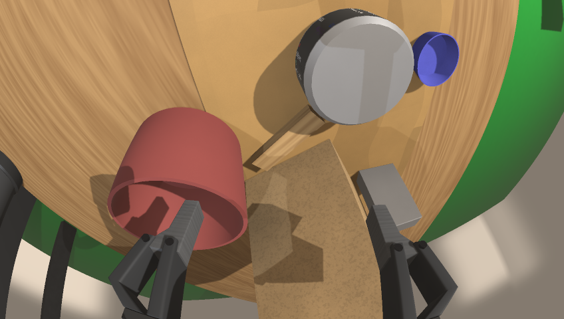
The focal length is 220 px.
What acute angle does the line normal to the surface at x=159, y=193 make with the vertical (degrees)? ~88°
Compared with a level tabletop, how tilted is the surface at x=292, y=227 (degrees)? ~90°
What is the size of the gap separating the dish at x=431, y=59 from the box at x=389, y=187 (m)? ~0.123 m
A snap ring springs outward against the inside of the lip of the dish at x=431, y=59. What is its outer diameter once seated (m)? ~0.050 m
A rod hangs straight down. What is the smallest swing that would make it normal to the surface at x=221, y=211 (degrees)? ~89°
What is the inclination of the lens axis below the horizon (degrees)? ~43°
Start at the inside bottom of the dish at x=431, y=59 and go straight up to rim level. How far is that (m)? ~0.013 m
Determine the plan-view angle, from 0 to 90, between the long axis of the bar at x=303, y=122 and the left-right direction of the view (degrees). ~46°
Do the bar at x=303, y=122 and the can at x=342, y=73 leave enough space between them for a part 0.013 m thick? no
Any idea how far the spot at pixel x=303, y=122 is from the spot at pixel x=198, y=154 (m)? ~0.091 m
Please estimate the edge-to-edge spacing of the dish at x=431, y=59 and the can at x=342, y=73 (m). ~0.016 m
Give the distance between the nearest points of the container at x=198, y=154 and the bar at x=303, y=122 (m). ~0.009 m
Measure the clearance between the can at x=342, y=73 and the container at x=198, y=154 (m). ~0.069 m
